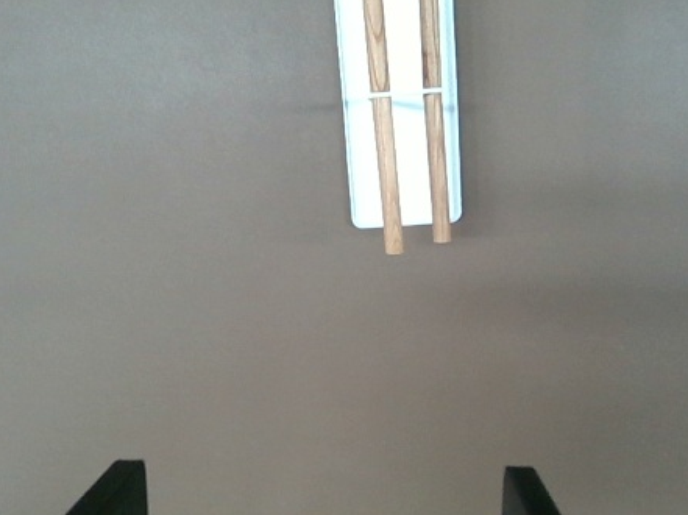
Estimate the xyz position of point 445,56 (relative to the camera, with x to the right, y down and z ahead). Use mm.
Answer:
(93, -182, 551)

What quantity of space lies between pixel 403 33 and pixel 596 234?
0.876 feet

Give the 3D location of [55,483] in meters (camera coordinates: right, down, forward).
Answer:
(-0.328, 0.257, 0.688)

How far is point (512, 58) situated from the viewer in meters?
0.554

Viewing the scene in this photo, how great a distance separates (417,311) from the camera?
614mm

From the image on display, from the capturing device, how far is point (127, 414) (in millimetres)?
662

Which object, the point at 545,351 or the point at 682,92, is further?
the point at 545,351

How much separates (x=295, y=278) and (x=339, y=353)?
3.59 inches

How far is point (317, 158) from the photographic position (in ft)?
1.927

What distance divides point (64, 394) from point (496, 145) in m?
0.524

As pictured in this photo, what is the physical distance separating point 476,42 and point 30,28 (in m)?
0.418

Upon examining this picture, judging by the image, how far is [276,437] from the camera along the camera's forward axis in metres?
0.657

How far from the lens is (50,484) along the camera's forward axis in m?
0.689

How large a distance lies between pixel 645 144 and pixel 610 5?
5.12 inches

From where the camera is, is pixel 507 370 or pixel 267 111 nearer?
pixel 267 111

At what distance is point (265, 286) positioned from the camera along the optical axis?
61.9 centimetres

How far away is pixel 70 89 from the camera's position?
0.589 m

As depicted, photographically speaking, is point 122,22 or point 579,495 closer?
point 122,22

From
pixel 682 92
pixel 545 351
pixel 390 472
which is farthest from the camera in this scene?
pixel 390 472

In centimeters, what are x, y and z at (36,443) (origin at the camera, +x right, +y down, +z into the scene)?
(-34.4, 20.9, 67.8)

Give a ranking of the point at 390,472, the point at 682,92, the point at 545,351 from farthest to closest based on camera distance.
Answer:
the point at 390,472 > the point at 545,351 > the point at 682,92

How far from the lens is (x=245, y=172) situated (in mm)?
595

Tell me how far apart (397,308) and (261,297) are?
13.9 centimetres
